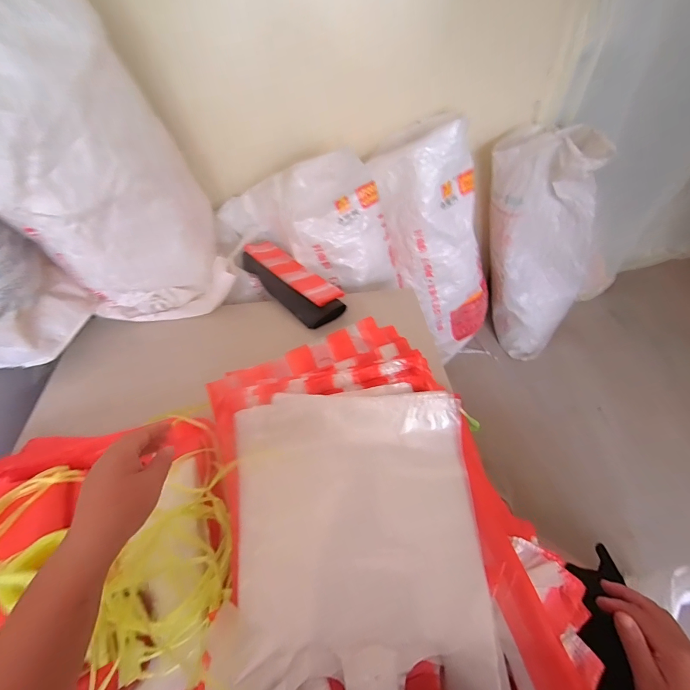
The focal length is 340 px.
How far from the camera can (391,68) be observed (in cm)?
104.4

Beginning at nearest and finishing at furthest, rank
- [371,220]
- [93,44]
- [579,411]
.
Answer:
[93,44], [371,220], [579,411]

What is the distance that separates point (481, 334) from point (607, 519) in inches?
25.40

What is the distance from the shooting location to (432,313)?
1.073 meters

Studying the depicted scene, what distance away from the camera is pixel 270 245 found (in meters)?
0.911

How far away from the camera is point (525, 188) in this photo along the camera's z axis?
88.4cm

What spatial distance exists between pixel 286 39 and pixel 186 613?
142.8cm

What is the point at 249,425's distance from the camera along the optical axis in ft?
1.483

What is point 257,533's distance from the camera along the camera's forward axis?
0.416 m

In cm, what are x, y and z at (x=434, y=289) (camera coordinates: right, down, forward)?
(26.6, -16.5, 101.8)

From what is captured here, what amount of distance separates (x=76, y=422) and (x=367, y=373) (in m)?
0.666

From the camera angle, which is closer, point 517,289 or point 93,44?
point 93,44

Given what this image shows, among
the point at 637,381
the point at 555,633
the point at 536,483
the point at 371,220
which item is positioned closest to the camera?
the point at 555,633

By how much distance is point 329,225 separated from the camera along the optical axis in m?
0.842

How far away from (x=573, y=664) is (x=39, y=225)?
923mm

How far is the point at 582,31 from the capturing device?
83.7cm

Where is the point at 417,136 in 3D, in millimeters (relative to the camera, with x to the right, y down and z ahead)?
(183, -524, 857)

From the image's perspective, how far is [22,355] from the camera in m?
0.621

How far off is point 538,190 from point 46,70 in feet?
3.243

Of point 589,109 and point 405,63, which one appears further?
point 589,109

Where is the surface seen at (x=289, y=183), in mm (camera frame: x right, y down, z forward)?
(-135, -391, 825)

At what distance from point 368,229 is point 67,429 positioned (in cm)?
80.0

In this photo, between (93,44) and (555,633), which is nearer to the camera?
(555,633)
